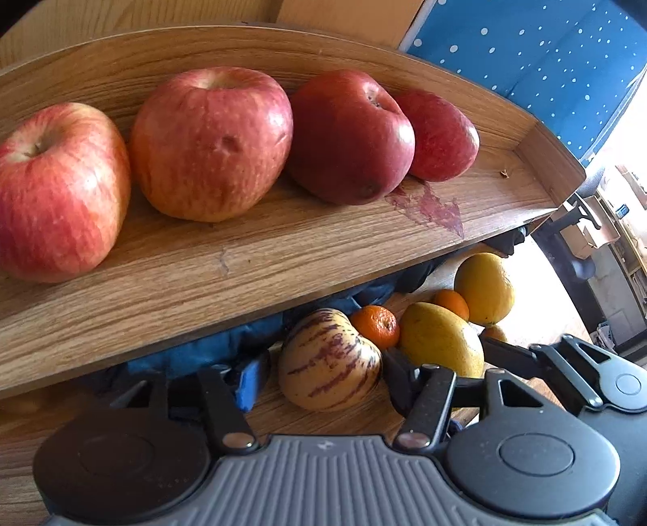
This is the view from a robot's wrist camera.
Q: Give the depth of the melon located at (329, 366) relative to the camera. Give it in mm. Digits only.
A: 132
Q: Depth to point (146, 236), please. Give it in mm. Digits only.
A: 106
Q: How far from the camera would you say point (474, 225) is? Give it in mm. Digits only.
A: 196
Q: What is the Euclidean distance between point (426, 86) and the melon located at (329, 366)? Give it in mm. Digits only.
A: 203
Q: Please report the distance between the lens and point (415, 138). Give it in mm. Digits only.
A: 159
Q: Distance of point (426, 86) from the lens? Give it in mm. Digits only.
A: 180
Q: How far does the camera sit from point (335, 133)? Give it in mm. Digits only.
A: 114
